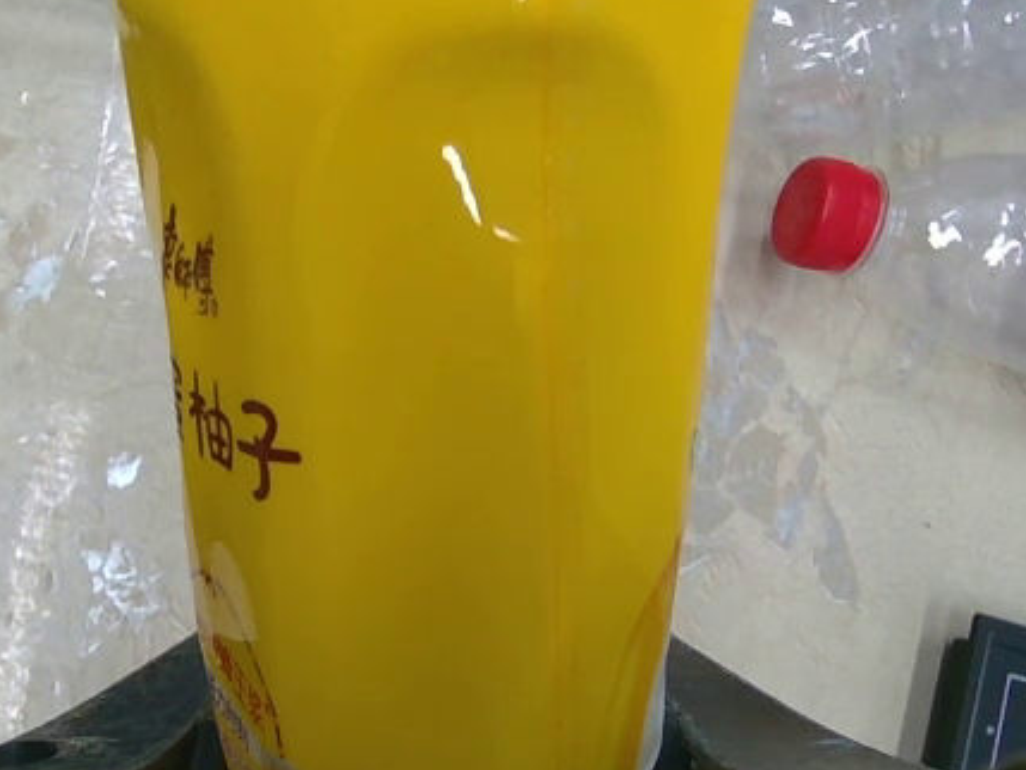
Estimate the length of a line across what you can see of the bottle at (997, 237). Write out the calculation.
True size ≈ 5.7 cm
Edge pixels: (976, 353), (1012, 155)
Apparent size = sqrt((1012 - 976)^2 + (353 - 155)^2) = 201 px
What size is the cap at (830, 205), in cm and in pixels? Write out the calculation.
True size ≈ 3.0 cm
Edge pixels: (815, 268), (841, 161)
Apparent size = sqrt((841 - 815)^2 + (268 - 161)^2) = 110 px
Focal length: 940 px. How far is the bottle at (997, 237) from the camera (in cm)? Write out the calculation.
Depth = focal length * true size / apparent size = 940 * 5.7 / 201 = 26.7 cm
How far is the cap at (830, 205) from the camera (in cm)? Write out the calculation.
Depth = focal length * true size / apparent size = 940 * 3.0 / 110 = 25.6 cm
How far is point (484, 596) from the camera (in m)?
0.07
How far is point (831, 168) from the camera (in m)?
0.27
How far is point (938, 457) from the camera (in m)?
0.31
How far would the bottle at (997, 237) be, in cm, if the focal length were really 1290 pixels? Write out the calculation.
Depth = focal length * true size / apparent size = 1290 * 5.7 / 201 = 36.6 cm
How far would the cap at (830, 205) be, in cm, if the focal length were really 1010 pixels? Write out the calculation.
Depth = focal length * true size / apparent size = 1010 * 3.0 / 110 = 27.5 cm
